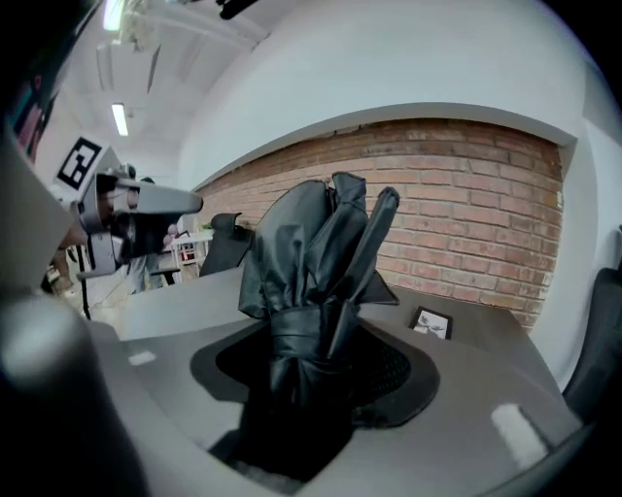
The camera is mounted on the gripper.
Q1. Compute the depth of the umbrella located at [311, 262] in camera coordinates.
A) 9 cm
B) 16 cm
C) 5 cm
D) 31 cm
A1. A

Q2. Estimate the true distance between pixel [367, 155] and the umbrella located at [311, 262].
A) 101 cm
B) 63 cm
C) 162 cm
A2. B

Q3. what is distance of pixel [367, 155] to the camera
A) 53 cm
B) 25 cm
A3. A

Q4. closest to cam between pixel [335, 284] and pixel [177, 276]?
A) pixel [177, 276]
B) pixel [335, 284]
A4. B

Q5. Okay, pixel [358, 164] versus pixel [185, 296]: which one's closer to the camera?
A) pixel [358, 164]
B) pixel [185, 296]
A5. B

